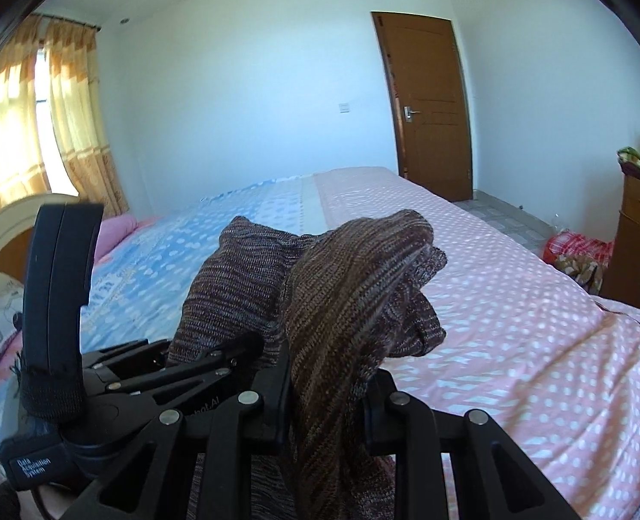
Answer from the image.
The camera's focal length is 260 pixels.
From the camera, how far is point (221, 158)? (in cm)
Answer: Maybe 216.4 cm.
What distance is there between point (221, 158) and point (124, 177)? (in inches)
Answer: Looks like 36.6 in.
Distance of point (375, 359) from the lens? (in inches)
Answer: 3.1 in from the camera.
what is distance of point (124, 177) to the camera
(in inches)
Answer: About 70.3 in from the camera.
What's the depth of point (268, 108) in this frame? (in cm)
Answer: Roughly 203.3 cm.
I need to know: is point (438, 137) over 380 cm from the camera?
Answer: no
